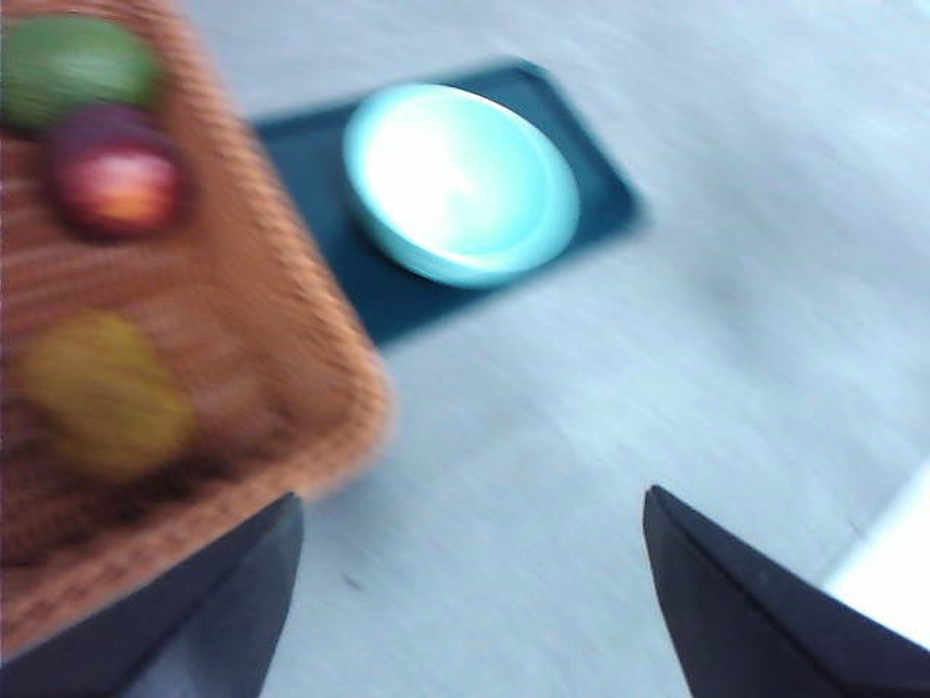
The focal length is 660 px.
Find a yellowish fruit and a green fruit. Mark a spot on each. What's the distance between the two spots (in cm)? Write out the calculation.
Yellowish fruit: pixel (109, 394), depth ≈ 25.3 cm
Green fruit: pixel (73, 61), depth ≈ 30.4 cm
Gap across the image ≈ 15.6 cm
Depth gap = 30.4 − 25.3 = 5.1 cm
Straight-line distance = √(gap across the image² + depth gap²) = √(15.6² + 5.1²) = 16.4 cm
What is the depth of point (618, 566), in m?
0.355
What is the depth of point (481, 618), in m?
0.319
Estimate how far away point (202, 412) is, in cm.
31.0
